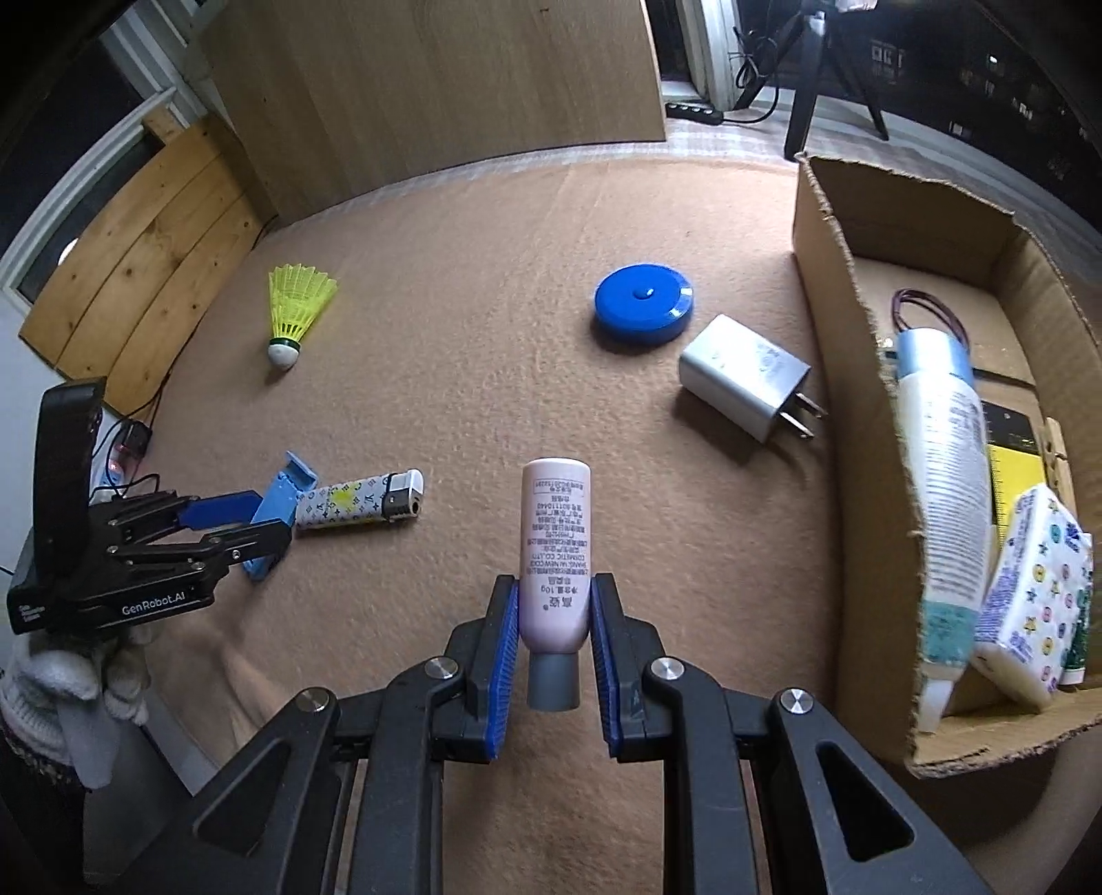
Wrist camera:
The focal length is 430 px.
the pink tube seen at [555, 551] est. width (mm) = 20
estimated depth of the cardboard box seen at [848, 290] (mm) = 114
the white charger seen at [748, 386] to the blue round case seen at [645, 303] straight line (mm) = 71
